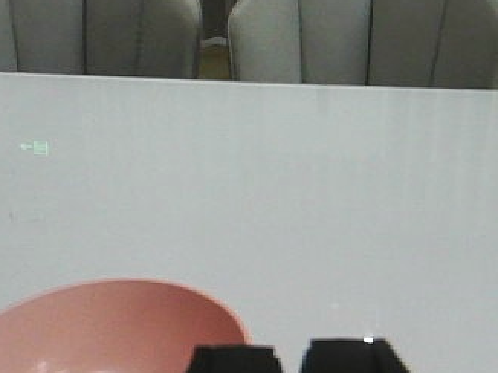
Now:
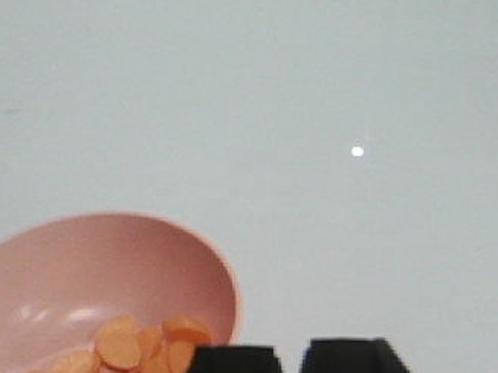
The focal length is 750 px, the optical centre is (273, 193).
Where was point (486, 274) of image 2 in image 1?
[497, 357]
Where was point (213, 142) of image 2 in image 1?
[226, 245]
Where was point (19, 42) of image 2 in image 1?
[46, 166]
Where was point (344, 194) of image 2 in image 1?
[353, 288]
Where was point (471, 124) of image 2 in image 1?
[474, 232]
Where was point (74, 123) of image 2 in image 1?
[93, 229]
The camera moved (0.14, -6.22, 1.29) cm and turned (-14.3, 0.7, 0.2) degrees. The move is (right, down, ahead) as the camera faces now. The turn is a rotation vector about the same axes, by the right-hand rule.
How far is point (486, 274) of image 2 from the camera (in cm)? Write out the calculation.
In image 1: (497, 357)
Lens distortion: small
Corrected for the turn = (497, 357) rotated by (14.3, -0.7, -0.2) degrees = (482, 166)
Disparity in y = 166 − 274 = -108 px
Pixels from centre = 166 − 193 = -27 px
Depth = (focal length × move down − pixels from centre × move ahead) / disparity = (750 × (-6.22) − (-27) × 1.29) / (-108) = (-4665 − (-34.83)) / (-108) = -4630.17 / (-108) = 42.9 cm
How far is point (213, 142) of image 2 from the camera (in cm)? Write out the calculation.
In image 1: (226, 245)
Lens distortion: small
Corrected for the turn = (226, 245) rotated by (14.3, -0.7, -0.2) degrees = (216, 56)
Disparity in y = 56 − 142 = -86 px
Pixels from centre = 56 − 193 = -137 px
Depth = (focal length × move down − pixels from centre × move ahead) / disparity = (750 × (-6.22) − (-137) × 1.29) / (-86) = (-4665 − (-176.73)) / (-86) = -4488.27 / (-86) = 52.2 cm
